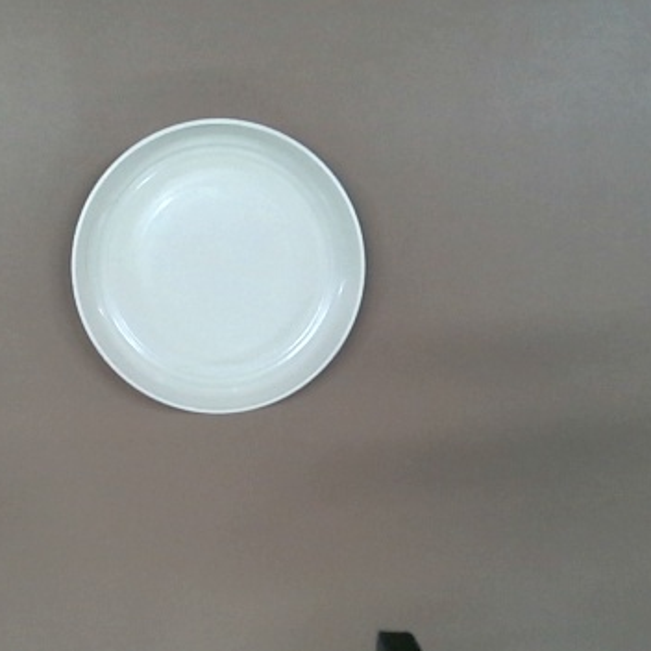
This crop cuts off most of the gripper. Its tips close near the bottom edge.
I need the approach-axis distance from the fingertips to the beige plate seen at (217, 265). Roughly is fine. 35 centimeters
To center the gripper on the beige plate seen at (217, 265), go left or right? Right
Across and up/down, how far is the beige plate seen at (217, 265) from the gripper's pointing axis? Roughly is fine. Right by 1 centimeter, up by 10 centimeters
